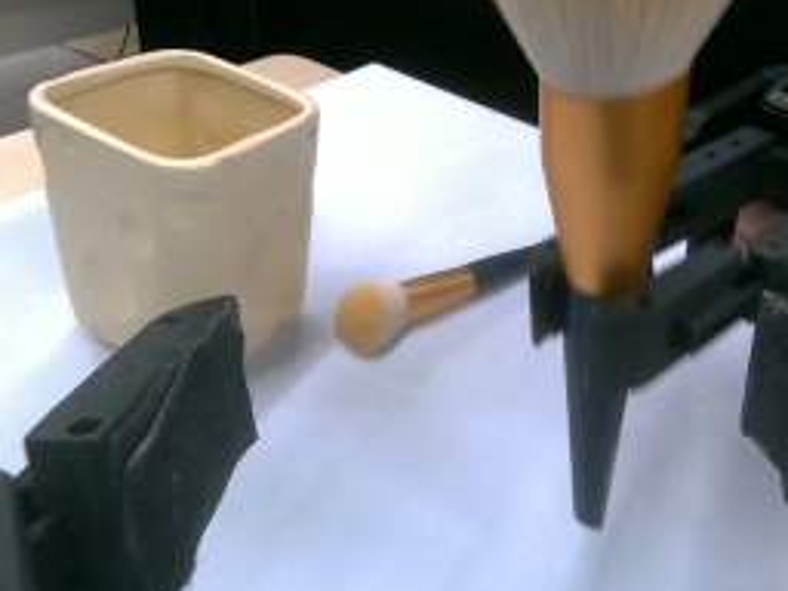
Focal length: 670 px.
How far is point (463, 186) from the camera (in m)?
0.456
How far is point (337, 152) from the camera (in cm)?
46.2
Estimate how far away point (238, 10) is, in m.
1.375
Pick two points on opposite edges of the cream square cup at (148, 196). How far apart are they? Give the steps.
Actual size ≈ 9.6 cm
Opposite edges: (47, 190), (311, 208)
Apparent size = √((311 − 47)² + (208 − 190)²) = 265 px
